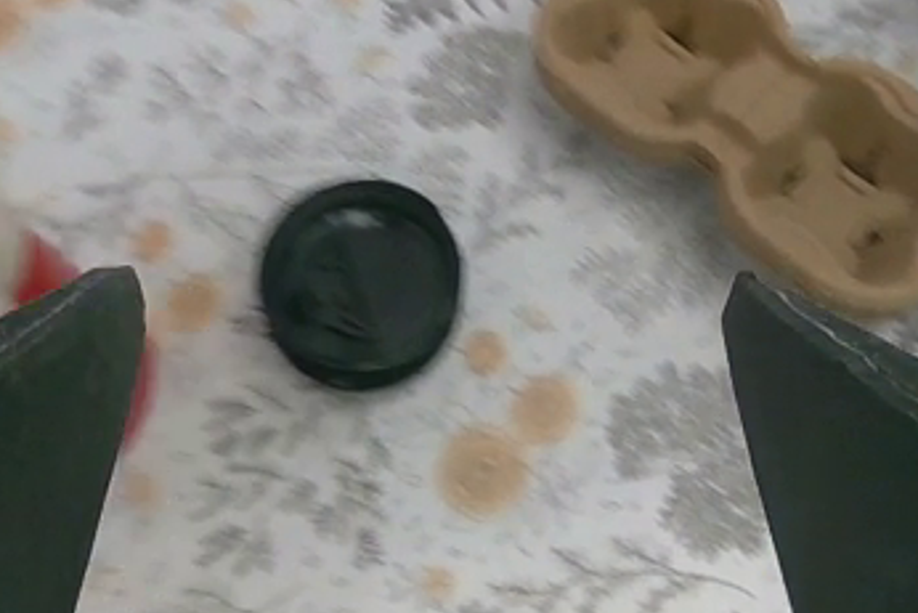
> How big is the sideways gap from the hand to the black lid @ (362,274), and which way in inches?
left 1.4
> Is the black lid @ (362,274) beyond where the jaws end up after a 4 in advance along their pointing direction? (Y/N)
Y.
